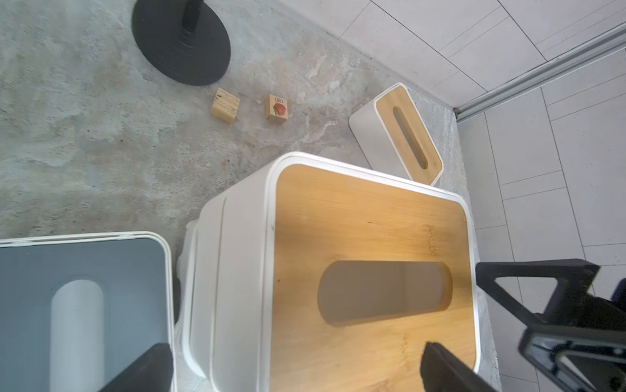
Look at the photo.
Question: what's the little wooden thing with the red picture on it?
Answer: it's a small wooden block with a red print on one face.

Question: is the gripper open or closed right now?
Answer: the gripper looks open, with its dark fingertips spread apart at the bottom edge.

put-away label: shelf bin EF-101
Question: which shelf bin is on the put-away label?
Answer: the label says shelf bin EF-101.

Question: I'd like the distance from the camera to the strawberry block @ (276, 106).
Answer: 37 cm

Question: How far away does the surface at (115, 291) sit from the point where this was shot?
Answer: 19 cm

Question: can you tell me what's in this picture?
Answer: a grey mottled surface holds white boxes with slotted lids, two of them wood-topped and one grey, along with two small wooden blocks and a round black base, with black gripper parts at the edges.

